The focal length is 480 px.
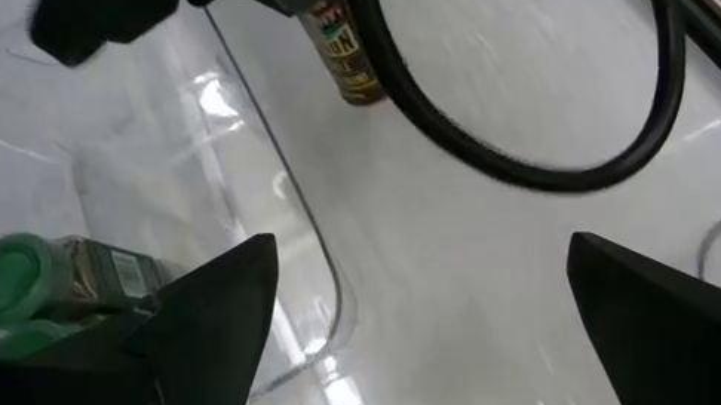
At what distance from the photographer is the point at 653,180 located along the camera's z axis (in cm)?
30.6

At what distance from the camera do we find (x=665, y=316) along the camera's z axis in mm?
74

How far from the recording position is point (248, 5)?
401 millimetres

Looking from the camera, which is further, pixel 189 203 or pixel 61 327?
pixel 189 203

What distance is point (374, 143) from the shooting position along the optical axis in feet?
1.14

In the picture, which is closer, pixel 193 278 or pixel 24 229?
pixel 193 278

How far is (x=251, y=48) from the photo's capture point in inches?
15.25

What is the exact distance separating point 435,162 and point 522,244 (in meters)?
0.08

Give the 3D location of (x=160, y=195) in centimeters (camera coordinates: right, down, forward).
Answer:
(-14.5, -0.6, 36.2)

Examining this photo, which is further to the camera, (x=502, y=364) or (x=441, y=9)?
(x=441, y=9)

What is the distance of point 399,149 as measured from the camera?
342 mm

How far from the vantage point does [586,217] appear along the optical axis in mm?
307

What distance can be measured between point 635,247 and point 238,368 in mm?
287

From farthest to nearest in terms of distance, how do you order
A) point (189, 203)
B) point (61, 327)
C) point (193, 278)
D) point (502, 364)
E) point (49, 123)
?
1. point (49, 123)
2. point (189, 203)
3. point (502, 364)
4. point (61, 327)
5. point (193, 278)

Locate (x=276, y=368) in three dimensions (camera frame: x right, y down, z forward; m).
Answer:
(-0.052, 0.104, 0.313)

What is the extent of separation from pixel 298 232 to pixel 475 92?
0.16 metres

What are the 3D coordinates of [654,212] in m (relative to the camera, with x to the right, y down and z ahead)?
(0.190, 0.007, 0.300)

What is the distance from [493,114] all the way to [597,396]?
191mm

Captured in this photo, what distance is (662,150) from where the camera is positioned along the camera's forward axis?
1.018 ft

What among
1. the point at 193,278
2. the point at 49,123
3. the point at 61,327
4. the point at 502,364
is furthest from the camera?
the point at 49,123

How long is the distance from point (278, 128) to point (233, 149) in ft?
0.12

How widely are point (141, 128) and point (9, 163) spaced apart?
0.361 ft

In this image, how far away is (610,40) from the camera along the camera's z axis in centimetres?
33.8
